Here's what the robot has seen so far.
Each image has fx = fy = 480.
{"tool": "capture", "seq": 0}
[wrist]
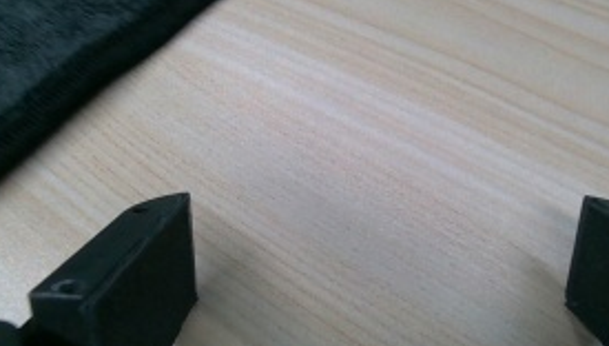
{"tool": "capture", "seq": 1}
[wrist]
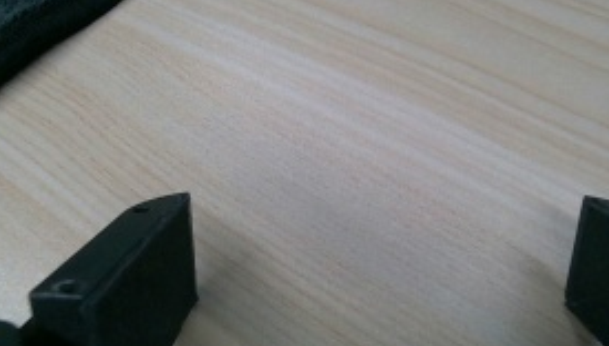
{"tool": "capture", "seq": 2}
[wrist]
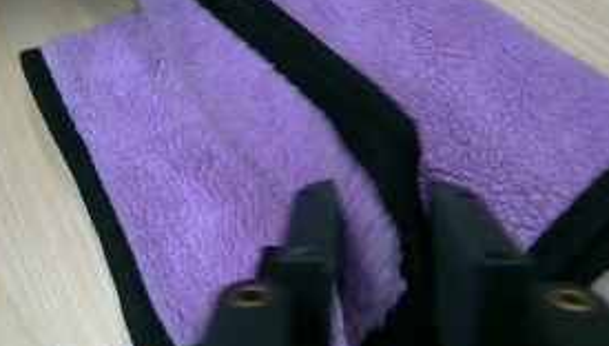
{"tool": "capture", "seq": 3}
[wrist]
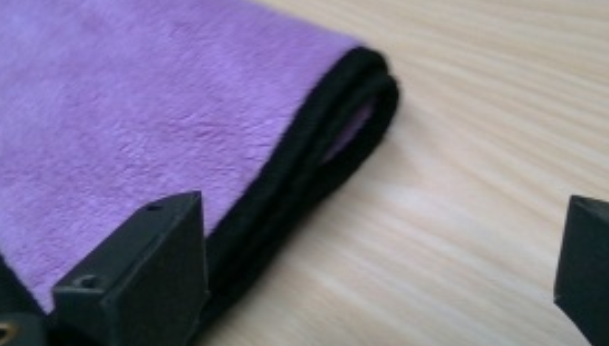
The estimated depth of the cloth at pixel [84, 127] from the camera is 18.6 centimetres.
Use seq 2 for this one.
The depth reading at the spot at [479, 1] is 16.8 centimetres.
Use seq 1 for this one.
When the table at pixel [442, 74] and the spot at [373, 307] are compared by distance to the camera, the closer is the spot at [373, 307].
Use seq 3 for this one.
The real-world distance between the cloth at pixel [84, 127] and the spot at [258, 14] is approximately 8.3 centimetres.
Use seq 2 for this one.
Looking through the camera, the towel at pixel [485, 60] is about 14.6 centimetres away.
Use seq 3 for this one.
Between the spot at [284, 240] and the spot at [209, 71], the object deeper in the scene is the spot at [209, 71].
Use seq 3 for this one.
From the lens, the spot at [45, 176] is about 17.4 centimetres away.
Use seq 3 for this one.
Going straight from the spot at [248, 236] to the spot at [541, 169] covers 10.3 centimetres.
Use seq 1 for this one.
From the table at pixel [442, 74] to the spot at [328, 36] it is 3.4 centimetres.
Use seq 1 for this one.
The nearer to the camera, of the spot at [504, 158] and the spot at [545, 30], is the spot at [504, 158].
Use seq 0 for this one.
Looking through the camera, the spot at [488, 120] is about 12.2 centimetres away.
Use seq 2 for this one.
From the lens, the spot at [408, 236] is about 9.1 centimetres away.
